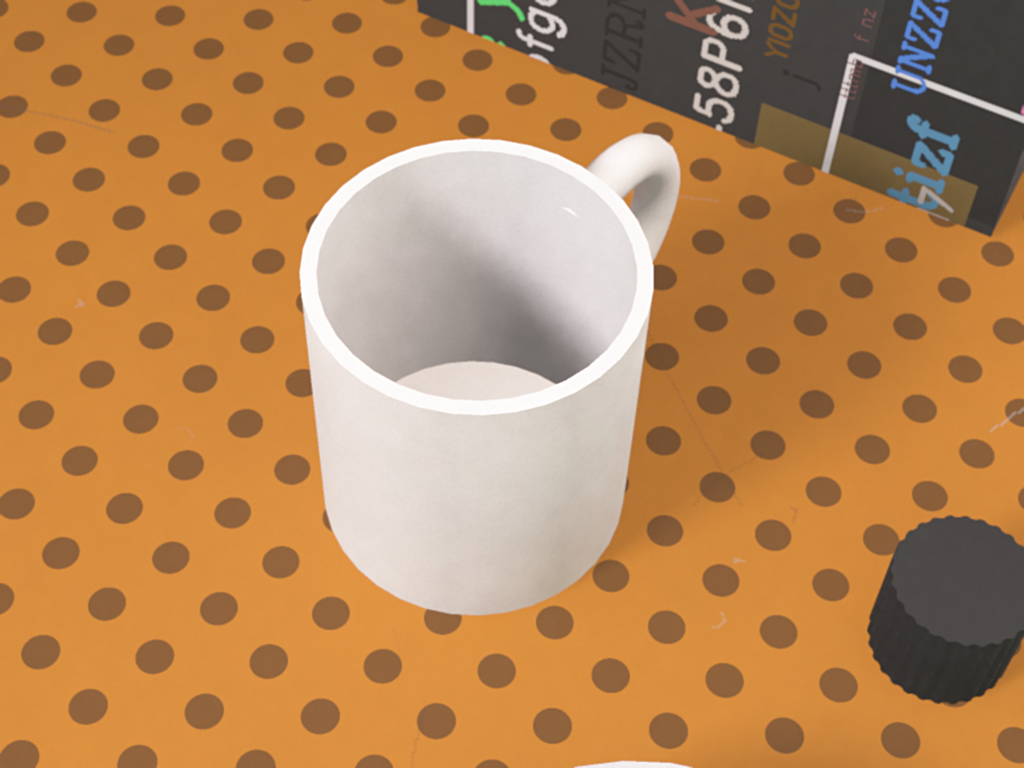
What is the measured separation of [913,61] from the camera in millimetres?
430

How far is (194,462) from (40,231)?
81mm

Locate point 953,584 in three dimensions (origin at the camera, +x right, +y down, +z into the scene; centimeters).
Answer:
(9.0, 4.1, 37.2)

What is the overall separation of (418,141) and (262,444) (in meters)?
0.10

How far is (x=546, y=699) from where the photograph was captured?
0.38 meters

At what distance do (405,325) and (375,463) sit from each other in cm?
6.1

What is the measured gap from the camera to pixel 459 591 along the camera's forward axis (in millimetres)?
387

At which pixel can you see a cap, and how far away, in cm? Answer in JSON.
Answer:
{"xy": [949, 609], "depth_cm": 36.9}

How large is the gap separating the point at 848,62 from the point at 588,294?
0.10 metres

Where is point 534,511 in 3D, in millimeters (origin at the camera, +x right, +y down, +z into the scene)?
(4, 25, 365)

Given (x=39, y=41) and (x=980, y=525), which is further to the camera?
(x=39, y=41)

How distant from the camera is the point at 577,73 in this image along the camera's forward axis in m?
0.49

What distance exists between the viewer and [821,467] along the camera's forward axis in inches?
16.53

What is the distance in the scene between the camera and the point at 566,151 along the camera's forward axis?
47.5 cm

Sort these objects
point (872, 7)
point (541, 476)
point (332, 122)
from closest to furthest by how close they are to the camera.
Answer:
point (541, 476) → point (872, 7) → point (332, 122)

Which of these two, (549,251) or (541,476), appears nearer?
(541,476)

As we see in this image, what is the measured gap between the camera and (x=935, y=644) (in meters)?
0.37

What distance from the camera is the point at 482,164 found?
0.37 m
